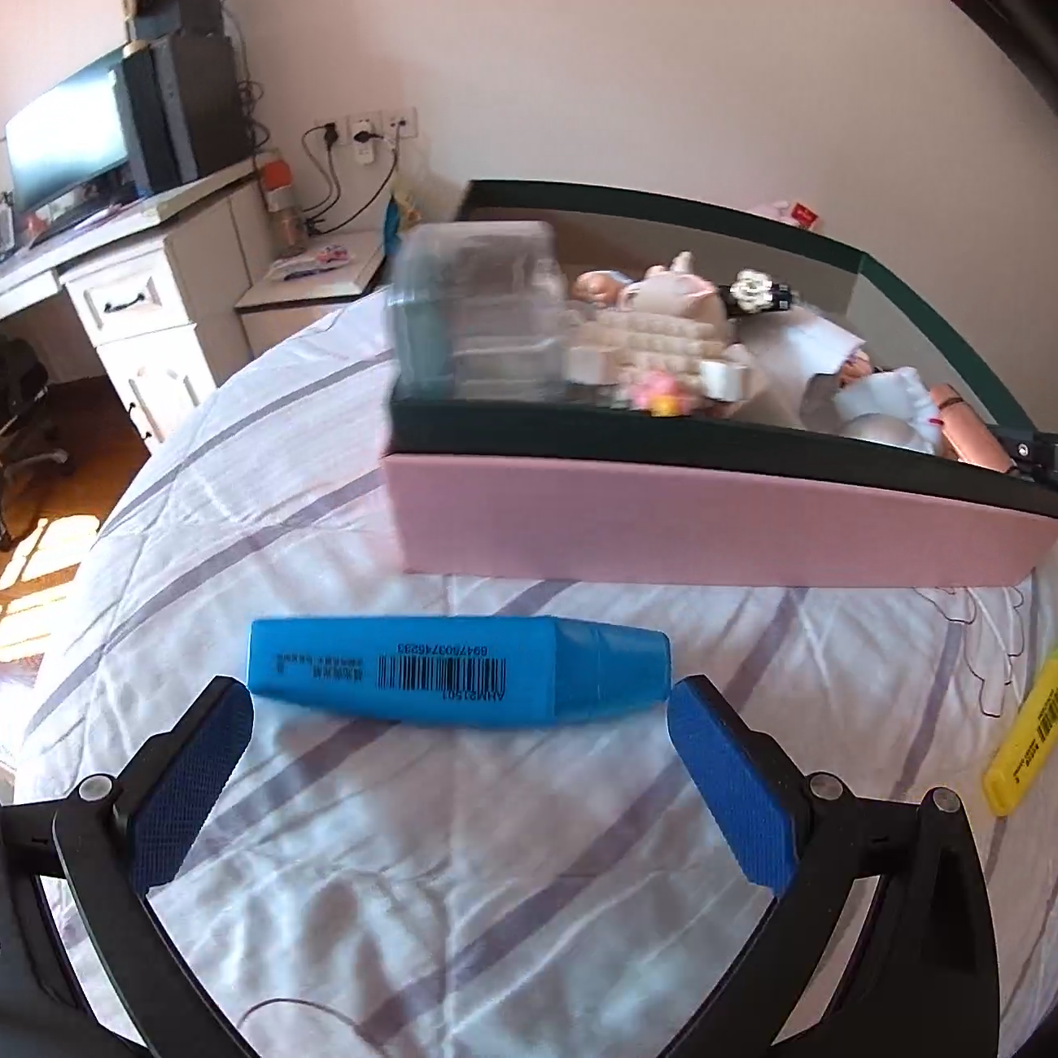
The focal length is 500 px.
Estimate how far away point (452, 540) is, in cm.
13.3
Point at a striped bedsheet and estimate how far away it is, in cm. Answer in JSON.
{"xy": [378, 887], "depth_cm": 8.9}
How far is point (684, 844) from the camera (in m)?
0.091
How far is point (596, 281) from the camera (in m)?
0.170
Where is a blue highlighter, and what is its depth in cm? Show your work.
Location: (418, 670)
Endpoints: (459, 617), (459, 725)
Size in the image = 725 - 617 = 108 px
Physical size: about 2.5 cm
Distance from the camera = focal length * physical size / size in the image = 500 * 2.5 / 108 = 11.6 cm
